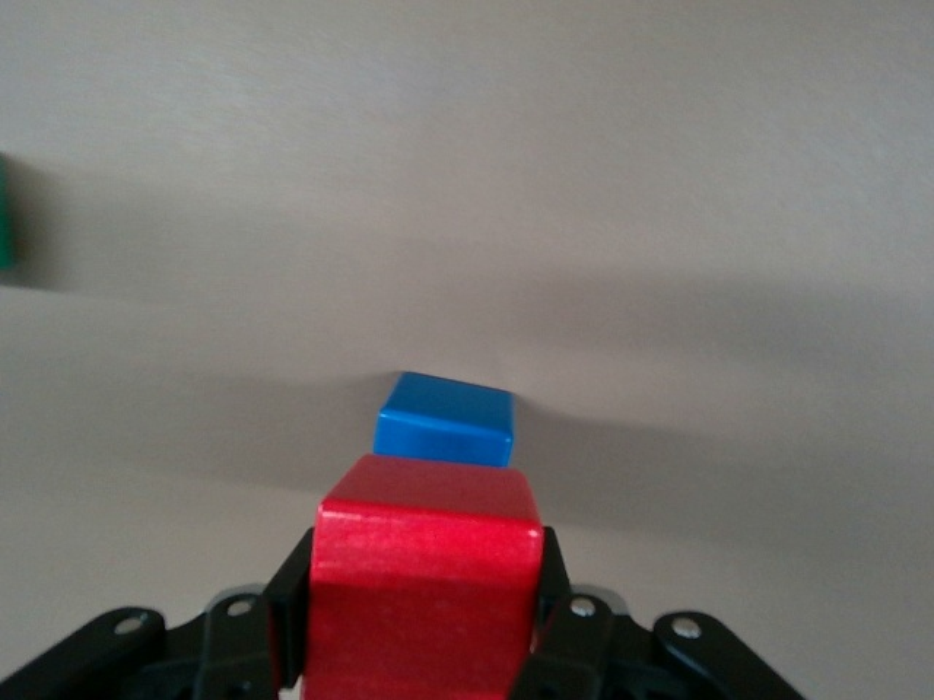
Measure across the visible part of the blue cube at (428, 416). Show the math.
Physical span ≈ 5.0 cm
Edges: (379, 411), (511, 427)
Span in the image = √((511 - 379)² + (427 - 411)²) = 133 px
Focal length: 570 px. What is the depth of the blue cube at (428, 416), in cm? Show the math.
Depth = focal length × physical span / span in the image = 570 × 5.0 / 133 = 21.4 cm
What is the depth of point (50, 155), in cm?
23.3
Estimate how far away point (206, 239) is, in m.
0.239
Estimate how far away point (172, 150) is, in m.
0.229
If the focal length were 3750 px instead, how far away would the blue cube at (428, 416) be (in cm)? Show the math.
Depth = focal length × physical span / span in the image = 3750 × 5.0 / 133 = 141.0 cm
